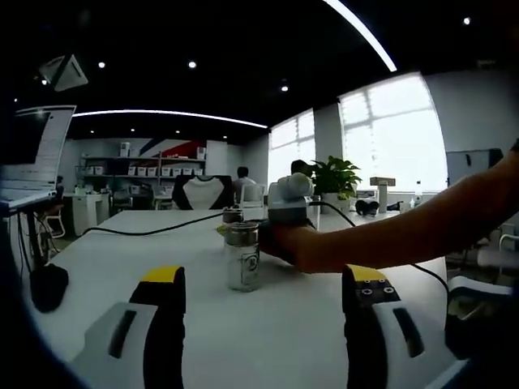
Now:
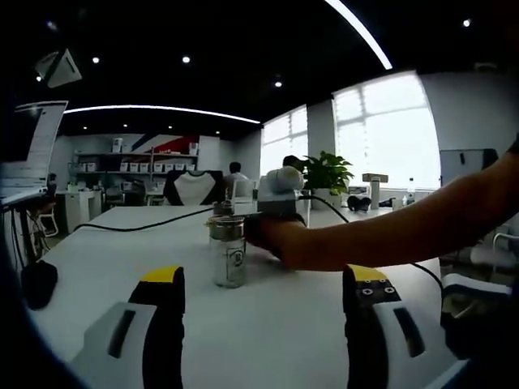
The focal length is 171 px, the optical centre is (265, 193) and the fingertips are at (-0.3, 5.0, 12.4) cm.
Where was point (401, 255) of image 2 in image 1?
[406, 256]
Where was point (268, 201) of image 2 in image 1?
[279, 208]
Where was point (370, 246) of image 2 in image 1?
[379, 250]
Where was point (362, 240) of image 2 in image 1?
[370, 243]
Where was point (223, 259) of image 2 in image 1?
[237, 264]
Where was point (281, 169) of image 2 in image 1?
[291, 176]
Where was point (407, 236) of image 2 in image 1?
[414, 239]
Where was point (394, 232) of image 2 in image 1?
[402, 237]
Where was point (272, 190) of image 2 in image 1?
[283, 198]
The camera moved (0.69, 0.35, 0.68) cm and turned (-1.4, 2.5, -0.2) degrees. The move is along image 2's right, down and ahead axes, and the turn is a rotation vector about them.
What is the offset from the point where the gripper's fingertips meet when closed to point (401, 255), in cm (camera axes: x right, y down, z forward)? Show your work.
In image 1: (406, 256)
Lens distortion: too large to triangulate
Depth by eye ~ 14.0 cm
Right of the camera ~ 15.5 cm
Down from the camera ~ 7.1 cm
From the fingertips = (right, down, depth) - fingertips = (15.5, 7.1, 14.0) - (-0.3, 5.0, 12.4) = (15.8, 2.1, 1.6) cm
Between the fingers? no
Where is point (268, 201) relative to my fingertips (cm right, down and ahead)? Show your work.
In image 1: (279, 208)
Lens distortion: small
Corrected for the turn = (279, 208) rotated by (1.4, -2.5, 0.2) degrees = (271, 204)
Parallax in x = 271 - 268 = 3 px, too small to triangulate
Depth by eye ~ 25.9 cm
Right of the camera = (x - centre x) * depth / focal length = (268 - 265) * 25.9 / 171 = 0.5 cm
Down from the camera = (y - centre y) * depth / focal length = (201 - 193) * 25.9 / 171 = 1.2 cm
From the fingertips = (right, down, depth) - fingertips = (0.5, 1.2, 25.9) - (-0.3, 5.0, 12.4) = (0.8, -3.8, 13.5) cm
Between the fingers? no
